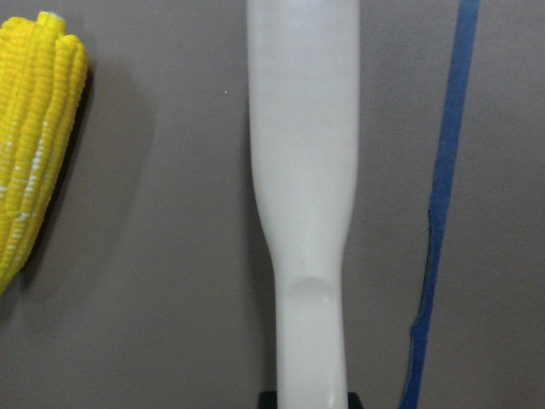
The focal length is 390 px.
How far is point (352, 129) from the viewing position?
0.472ft

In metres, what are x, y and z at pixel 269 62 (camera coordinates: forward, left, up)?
(0.140, 0.001, 0.050)

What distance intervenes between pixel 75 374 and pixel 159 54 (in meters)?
0.216

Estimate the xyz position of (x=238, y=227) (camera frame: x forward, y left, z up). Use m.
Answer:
(0.236, 0.021, -0.014)

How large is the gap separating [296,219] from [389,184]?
0.098 m

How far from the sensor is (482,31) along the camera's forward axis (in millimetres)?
207

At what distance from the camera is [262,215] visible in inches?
5.72

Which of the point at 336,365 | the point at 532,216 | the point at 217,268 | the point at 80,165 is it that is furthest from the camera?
the point at 80,165

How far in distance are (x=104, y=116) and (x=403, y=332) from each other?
8.86 inches

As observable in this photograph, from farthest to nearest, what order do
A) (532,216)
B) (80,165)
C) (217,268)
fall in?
(80,165) → (217,268) → (532,216)

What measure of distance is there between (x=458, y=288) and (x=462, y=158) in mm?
69

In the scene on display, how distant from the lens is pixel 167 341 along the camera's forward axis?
0.245 meters

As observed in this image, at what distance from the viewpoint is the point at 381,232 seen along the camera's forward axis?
8.55 inches

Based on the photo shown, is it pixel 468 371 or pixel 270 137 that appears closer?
pixel 270 137

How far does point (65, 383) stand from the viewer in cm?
26.1

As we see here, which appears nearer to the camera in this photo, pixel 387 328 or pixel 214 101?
pixel 387 328

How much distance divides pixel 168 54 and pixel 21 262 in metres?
0.161

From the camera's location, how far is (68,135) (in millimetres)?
247

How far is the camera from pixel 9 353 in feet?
0.889

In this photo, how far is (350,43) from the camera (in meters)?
0.142

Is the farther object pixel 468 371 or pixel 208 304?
pixel 208 304

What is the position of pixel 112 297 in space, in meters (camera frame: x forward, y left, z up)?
(0.254, 0.104, -0.061)

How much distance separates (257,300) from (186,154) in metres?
0.099
